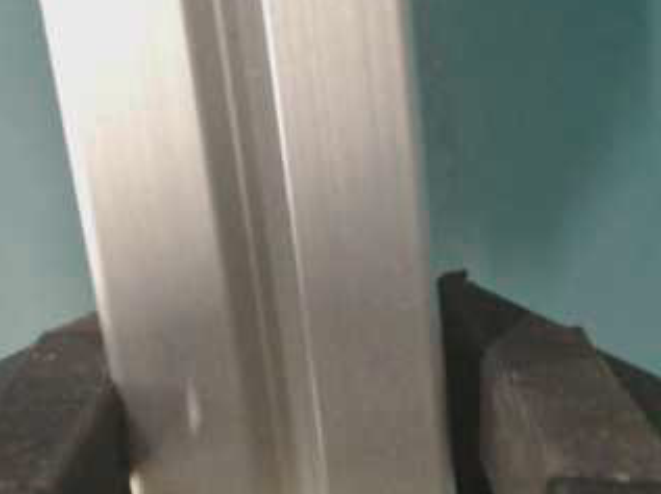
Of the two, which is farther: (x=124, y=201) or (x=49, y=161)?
(x=49, y=161)

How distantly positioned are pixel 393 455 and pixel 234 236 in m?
0.024

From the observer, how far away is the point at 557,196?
9.76 inches

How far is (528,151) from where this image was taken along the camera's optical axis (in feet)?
0.804

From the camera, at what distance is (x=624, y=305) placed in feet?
0.837

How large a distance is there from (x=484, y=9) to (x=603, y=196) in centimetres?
4.1

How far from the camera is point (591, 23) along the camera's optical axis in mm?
238

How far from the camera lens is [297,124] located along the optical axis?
111 mm

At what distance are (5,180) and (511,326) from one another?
13.8 cm

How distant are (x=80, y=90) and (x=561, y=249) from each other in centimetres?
15.5

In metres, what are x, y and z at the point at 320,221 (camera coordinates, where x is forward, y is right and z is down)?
(0.113, -0.001, -0.002)

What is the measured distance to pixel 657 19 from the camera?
0.783 feet

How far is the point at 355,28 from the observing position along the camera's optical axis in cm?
10.9

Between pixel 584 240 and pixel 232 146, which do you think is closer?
pixel 232 146

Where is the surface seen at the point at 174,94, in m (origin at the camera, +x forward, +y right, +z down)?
(0.109, -0.013, -0.012)

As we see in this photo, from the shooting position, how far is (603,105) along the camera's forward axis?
9.57 inches

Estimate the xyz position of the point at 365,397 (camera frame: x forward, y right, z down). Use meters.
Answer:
(0.117, 0.003, 0.013)

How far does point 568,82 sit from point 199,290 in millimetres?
142

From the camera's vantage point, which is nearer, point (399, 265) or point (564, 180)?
point (399, 265)

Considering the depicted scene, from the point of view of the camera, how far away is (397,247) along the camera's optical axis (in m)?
0.114

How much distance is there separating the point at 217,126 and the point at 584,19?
0.462 ft
